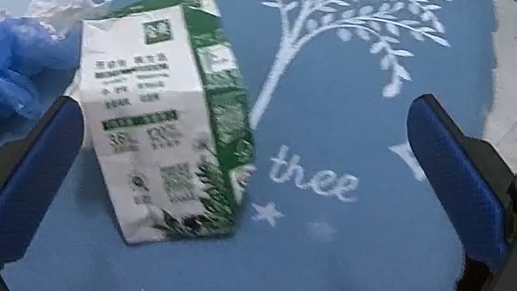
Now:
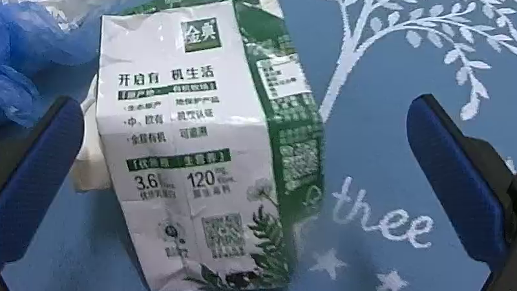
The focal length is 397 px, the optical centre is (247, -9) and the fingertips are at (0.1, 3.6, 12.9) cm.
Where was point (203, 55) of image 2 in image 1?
[158, 45]
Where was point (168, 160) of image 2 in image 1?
[132, 120]
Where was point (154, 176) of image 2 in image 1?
[122, 134]
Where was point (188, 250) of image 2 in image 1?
[151, 197]
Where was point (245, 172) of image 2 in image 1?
[189, 127]
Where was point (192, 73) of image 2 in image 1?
[150, 58]
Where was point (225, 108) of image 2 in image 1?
[173, 81]
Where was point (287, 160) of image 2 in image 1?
[219, 117]
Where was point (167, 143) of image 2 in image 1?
[131, 106]
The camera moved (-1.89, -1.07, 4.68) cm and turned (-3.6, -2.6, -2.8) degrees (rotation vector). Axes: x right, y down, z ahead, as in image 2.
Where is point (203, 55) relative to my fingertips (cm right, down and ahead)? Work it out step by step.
Same point in image 1: (158, 45)
Lens distortion: small
Corrected for the turn = (158, 45) rotated by (3.6, 2.6, 2.8) degrees = (175, 16)
Parallax in y = 16 - 55 = -39 px
Pixels from centre = 16 - (-9) = 25 px
Depth = (focal length * move down - pixels from centre * move ahead) / parallax = (397 * (-1.07) - 25 * 4.68) / (-39) = (-424.79 - 117) / (-39) = -541.79 / (-39) = 13.9 cm
Right of the camera = (x - centre x) * depth / focal length = (203 - 247) * 13.9 / 397 = -1.5 cm
Down from the camera = (y - centre y) * depth / focal length = (55 - (-9)) * 13.9 / 397 = 2.2 cm
From the fingertips = (right, down, depth) - fingertips = (-1.5, 2.2, 13.9) - (0.1, 3.6, 12.9) = (-1.6, -1.4, 1.0) cm
Between the fingers? maybe
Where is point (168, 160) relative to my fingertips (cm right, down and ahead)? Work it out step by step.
Same point in image 1: (132, 120)
Lens distortion: significant, but it mostly cancels in the depth
Corrected for the turn = (132, 120) rotated by (3.6, 2.6, 2.8) degrees = (148, 86)
Parallax in y = 86 - 160 = -74 px
Pixels from centre = 86 - (-9) = 95 px
Depth = (focal length * move down - pixels from centre * move ahead) / parallax = (397 * (-1.07) - 95 * 4.68) / (-74) = (-424.79 - 444.6) / (-74) = -869.39 / (-74) = 11.7 cm
Right of the camera ≈ -2.6 cm
Down from the camera ≈ 5.5 cm
From the fingertips = (right, down, depth) - fingertips = (-2.6, 5.5, 11.7) - (0.1, 3.6, 12.9) = (-2.7, 1.9, -1.2) cm
Between the fingers? maybe
